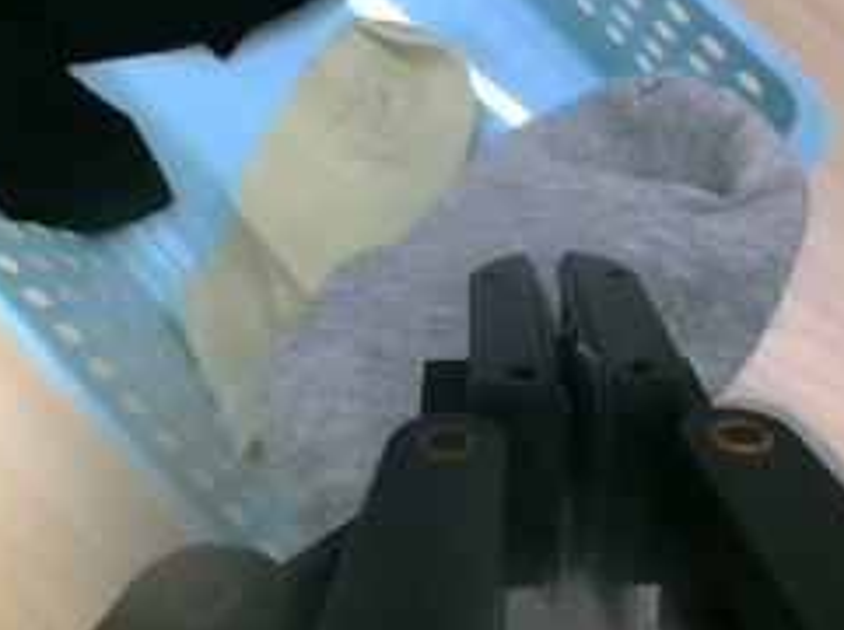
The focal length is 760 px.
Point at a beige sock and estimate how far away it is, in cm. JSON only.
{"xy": [362, 141], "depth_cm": 28.9}
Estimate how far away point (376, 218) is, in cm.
28.1
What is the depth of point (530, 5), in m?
0.29
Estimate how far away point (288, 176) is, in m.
0.29
